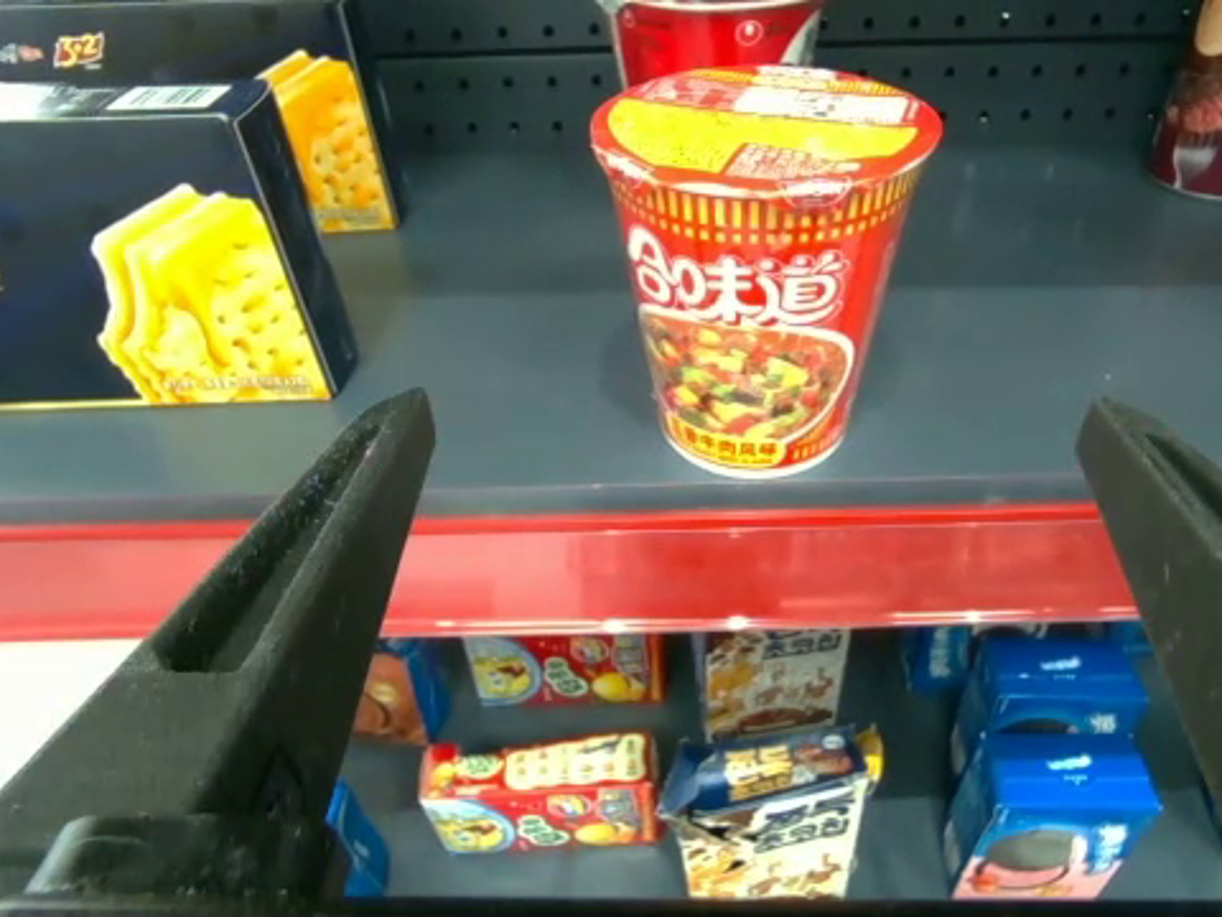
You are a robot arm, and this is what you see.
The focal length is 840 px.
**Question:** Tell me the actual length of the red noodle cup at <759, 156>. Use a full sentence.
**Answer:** The maximum extent of the red noodle cup at <759, 156> is roughly 113 millimeters.

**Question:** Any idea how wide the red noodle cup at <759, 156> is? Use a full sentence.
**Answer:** The breadth of the red noodle cup at <759, 156> is about 70 millimeters.

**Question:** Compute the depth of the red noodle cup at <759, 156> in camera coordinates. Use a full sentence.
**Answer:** Relative to the camera, the red noodle cup at <759, 156> sits at a depth of 198 millimeters.

